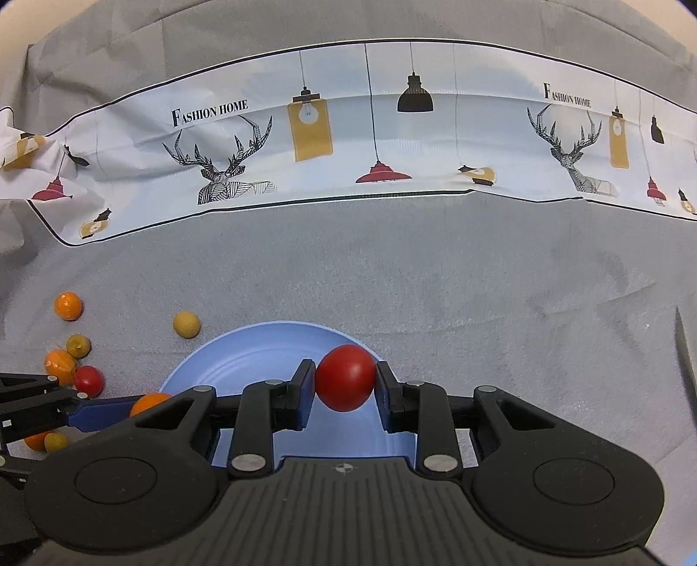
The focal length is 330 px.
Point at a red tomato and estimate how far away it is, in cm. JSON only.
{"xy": [344, 376], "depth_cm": 13.3}
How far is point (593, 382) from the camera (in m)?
0.223
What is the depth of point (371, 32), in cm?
37.2
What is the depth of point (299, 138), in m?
0.477
